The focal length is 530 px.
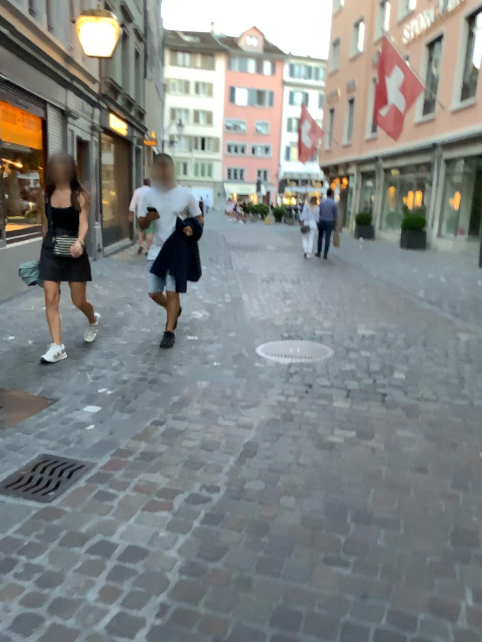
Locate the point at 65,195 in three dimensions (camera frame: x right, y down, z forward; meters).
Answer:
(-1.37, -0.93, 4.14)

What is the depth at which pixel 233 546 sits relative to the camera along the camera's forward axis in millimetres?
2002

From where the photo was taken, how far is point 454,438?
3.02m

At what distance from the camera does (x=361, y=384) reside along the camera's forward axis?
3.98 m

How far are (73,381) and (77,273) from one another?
3.33ft

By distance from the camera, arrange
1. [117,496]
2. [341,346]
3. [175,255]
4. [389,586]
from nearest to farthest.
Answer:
[389,586] < [117,496] < [175,255] < [341,346]

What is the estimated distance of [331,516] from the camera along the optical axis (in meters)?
2.21

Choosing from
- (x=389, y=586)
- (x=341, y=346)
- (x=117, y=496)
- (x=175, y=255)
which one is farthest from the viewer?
(x=341, y=346)

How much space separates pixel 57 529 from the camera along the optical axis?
6.82 feet

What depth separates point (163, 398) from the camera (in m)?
3.53

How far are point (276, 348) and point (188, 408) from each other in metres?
1.62

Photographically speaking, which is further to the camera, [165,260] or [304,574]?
[165,260]

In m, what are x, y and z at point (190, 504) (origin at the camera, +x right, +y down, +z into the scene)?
(-0.21, 0.82, 2.28)

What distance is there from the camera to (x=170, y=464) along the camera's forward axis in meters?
2.64

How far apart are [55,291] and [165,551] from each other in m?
2.84

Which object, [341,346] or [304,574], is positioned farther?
[341,346]

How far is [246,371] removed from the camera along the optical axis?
4168 mm

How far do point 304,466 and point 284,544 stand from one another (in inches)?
25.4

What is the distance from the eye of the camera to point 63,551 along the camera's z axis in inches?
76.5

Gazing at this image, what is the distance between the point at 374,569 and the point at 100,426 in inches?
69.3

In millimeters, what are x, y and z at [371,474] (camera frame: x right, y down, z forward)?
(643, 783, 2586)

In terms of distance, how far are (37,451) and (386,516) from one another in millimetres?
1753

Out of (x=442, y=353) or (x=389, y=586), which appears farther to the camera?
(x=442, y=353)
